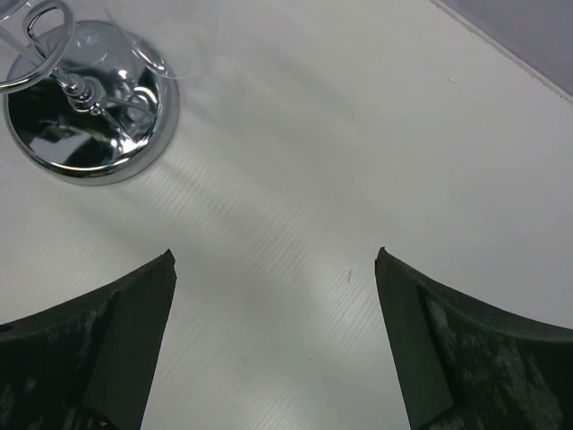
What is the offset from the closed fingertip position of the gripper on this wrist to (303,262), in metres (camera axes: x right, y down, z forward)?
(0.019, 0.021, 0.163)

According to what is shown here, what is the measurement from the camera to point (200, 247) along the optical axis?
1.014 ft

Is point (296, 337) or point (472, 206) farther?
point (472, 206)

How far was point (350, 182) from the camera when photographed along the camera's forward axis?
322 mm

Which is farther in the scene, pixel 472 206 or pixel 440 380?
pixel 472 206

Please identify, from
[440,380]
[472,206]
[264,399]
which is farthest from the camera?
[472,206]

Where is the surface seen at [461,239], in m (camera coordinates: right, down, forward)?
(0.159, 0.021, 0.321)

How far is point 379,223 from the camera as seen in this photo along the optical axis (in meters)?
0.319

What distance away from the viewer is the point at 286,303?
307 mm

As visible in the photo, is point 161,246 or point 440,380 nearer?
point 440,380

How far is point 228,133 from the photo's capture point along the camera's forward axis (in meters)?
0.322

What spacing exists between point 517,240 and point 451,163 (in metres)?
0.094

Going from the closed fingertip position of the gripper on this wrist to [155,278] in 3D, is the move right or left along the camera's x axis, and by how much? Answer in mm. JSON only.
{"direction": "left", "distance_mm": 43}

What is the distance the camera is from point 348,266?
313 mm

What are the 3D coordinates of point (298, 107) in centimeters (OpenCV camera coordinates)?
(0.9, -10.2, 32.8)

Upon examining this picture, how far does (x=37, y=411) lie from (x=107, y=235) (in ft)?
0.860

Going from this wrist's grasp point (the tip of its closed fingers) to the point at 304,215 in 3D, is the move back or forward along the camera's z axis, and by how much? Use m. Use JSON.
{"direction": "forward", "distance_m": 0.168}

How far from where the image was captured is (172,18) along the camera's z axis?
0.331m

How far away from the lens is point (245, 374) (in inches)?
11.76

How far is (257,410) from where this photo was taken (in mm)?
296

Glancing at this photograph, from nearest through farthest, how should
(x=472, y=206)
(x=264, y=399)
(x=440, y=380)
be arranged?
(x=440, y=380)
(x=264, y=399)
(x=472, y=206)

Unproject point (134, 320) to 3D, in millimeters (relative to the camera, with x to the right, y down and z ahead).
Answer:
(-49, 33, 110)

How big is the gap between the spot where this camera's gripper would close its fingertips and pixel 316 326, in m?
0.177

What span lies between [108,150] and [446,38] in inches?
13.13

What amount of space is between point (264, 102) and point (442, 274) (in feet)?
0.744

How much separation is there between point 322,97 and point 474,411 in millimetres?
300

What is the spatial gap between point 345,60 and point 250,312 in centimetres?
25.0
